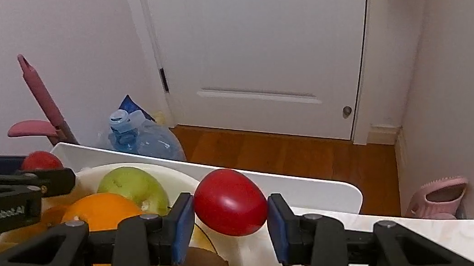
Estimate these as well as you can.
### Under the rule 'ignore the small red fruit at pixel (37,160) unless it is the farther of it and the larger red tomato at pixel (229,203) from the lens', is the small red fruit at pixel (37,160) ignored? Return JSON.
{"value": "no"}

### If the arms must not cross, with one working from the image's left and the other from its right, which object goes to the right arm, the small red fruit at pixel (37,160) or the larger red tomato at pixel (229,203)? Return JSON.
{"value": "the larger red tomato"}

### Would the small red fruit at pixel (37,160) appear on the left or right if this photo were shown mirrored? Return JSON.
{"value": "right"}

